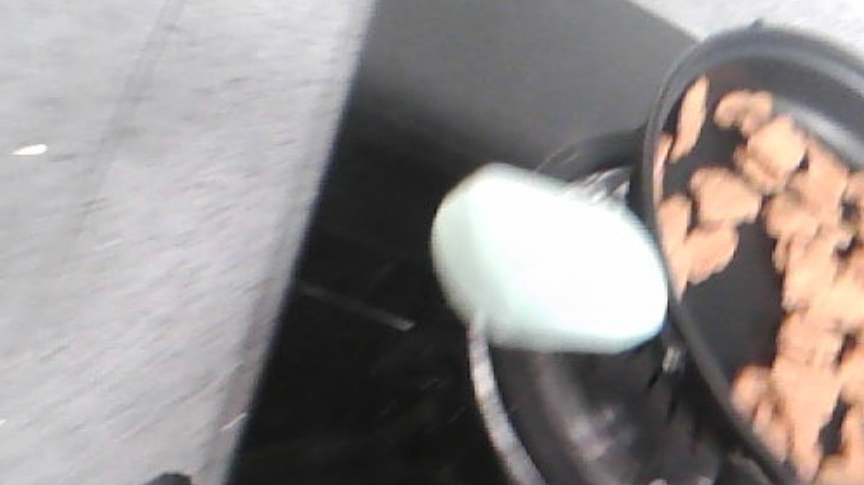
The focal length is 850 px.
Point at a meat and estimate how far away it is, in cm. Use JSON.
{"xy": [694, 105], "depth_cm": 26.7}
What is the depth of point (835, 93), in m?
0.297
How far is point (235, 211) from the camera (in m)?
0.269
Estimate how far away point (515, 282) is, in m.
0.155
